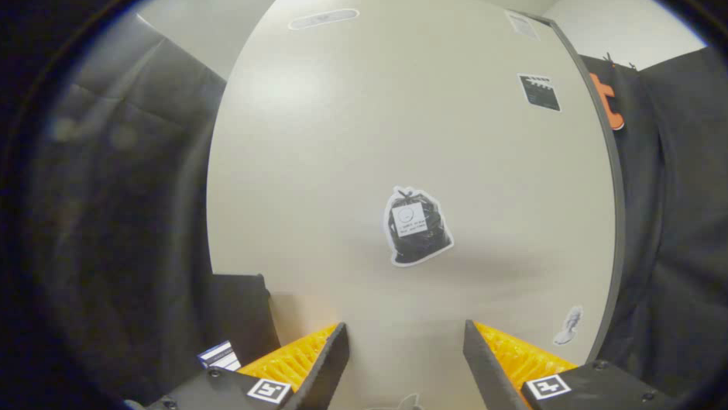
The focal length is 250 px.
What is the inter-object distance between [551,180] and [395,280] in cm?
13.4

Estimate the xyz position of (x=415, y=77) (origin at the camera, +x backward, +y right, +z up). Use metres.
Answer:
(-0.150, 0.030, 0.100)

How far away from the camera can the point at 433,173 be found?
0.143 meters

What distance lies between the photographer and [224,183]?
14.4 centimetres

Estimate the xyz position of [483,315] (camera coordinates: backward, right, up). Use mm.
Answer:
(-133, 73, -80)

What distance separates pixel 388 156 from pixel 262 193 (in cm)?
7.8

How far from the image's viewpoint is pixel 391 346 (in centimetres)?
13.3

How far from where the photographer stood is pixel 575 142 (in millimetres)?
145

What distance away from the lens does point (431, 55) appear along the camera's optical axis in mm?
153

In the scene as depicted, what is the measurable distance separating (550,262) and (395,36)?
226 mm

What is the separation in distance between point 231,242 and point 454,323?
5.88 inches

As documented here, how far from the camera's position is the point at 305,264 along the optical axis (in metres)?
0.139

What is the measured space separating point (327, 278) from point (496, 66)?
0.214 m

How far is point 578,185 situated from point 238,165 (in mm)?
239

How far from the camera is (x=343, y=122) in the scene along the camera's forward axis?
0.483ft

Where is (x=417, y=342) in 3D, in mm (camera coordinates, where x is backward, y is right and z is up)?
(-132, 30, -97)

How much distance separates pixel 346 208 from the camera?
0.141 meters

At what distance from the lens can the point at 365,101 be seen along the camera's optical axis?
148mm
